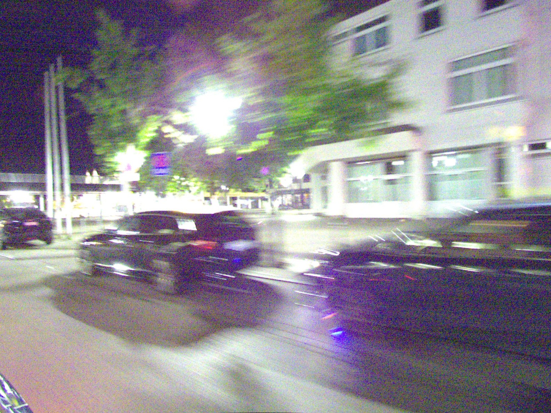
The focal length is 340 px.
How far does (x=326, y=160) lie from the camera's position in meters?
20.2

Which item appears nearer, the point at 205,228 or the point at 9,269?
the point at 205,228

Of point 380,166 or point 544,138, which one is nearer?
point 544,138

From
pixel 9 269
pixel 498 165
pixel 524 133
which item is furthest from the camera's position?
pixel 498 165

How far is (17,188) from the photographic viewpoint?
35959 millimetres

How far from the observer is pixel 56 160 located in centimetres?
1602

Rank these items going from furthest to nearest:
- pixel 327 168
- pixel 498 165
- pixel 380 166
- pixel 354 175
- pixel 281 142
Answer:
pixel 327 168, pixel 354 175, pixel 380 166, pixel 498 165, pixel 281 142

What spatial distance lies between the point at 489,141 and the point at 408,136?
11.2ft

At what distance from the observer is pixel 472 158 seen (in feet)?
56.7

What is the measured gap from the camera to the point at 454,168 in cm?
1746

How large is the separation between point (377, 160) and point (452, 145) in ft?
13.8

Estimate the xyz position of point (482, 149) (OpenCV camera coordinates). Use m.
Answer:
(9.85, -2.62, 16.65)

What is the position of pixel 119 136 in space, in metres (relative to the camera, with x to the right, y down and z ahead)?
(-5.29, -2.32, 11.48)

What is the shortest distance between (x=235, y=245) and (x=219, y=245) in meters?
0.37

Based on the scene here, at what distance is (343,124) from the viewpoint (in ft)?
21.8

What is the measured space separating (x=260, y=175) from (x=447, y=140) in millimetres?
17443

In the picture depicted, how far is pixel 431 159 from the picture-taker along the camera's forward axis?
18.5 meters

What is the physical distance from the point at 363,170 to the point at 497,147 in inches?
273

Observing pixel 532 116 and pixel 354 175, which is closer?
pixel 532 116

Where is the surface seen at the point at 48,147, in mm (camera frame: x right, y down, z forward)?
(-11348, -2854, 16822)

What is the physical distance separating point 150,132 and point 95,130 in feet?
5.61

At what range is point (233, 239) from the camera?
5.88 meters

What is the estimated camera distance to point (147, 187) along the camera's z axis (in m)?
28.8
